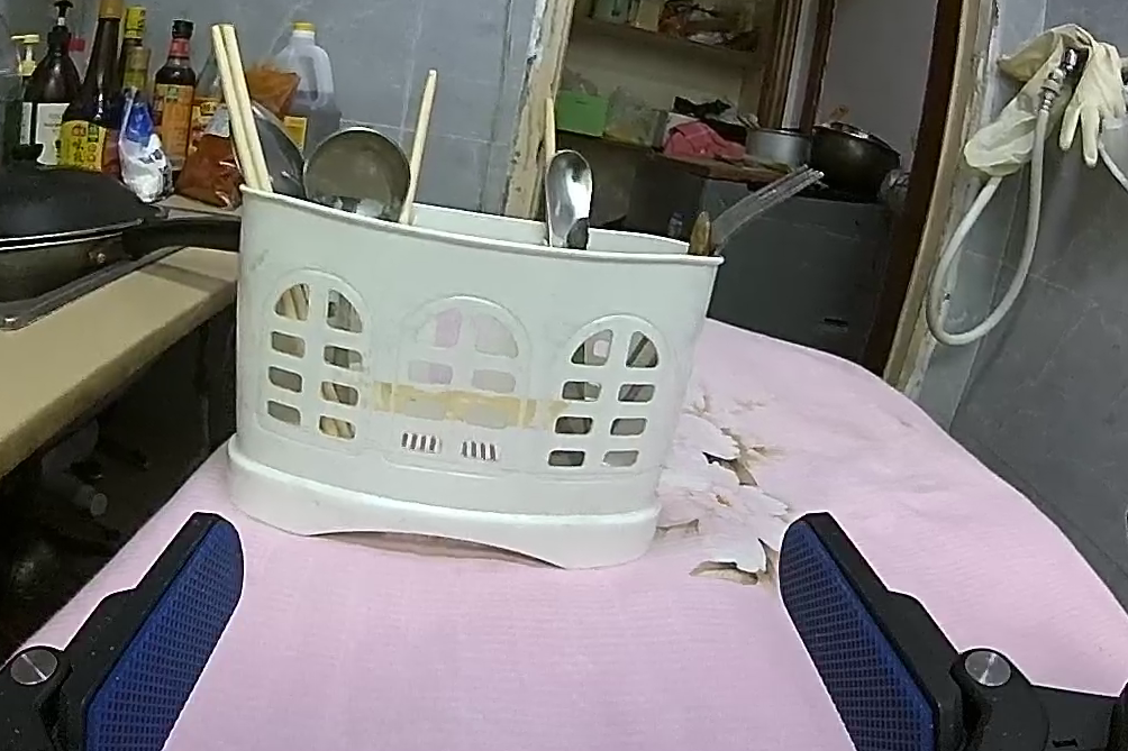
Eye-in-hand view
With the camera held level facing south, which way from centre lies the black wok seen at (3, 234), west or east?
east
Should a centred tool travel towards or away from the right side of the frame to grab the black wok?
away from
